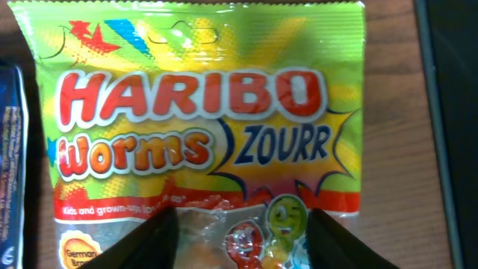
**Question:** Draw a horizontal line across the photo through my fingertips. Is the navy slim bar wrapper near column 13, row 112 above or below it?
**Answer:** above

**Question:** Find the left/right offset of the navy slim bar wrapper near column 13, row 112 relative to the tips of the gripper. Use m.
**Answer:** 0.094 to the left

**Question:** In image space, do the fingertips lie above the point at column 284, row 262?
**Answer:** yes

